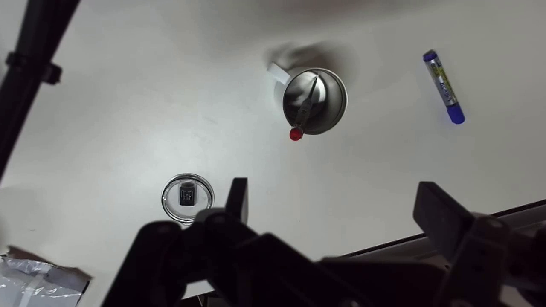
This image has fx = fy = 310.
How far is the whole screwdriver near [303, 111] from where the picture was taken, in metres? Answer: Roughly 0.41 metres.
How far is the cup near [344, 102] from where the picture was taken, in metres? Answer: That's 0.40 metres.
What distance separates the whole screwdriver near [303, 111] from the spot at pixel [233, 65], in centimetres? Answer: About 14 centimetres.
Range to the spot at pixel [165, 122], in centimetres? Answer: Around 48 centimetres.
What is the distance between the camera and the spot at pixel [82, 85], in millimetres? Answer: Depth: 451 millimetres.
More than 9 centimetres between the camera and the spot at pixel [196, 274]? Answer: yes
